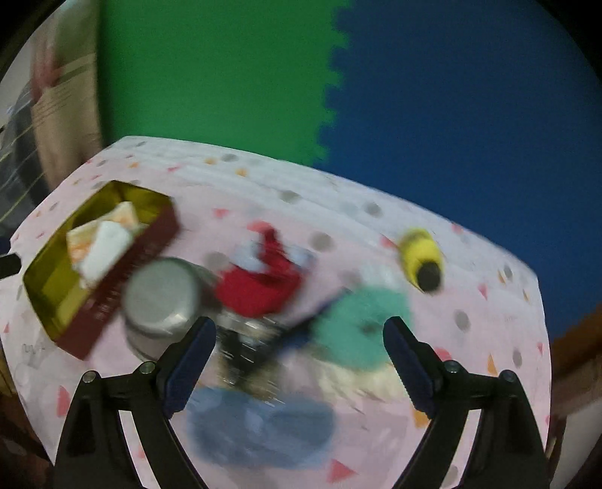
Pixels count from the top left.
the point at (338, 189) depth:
39 centimeters.
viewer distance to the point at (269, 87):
34 centimeters.
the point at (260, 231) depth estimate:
31 centimeters.
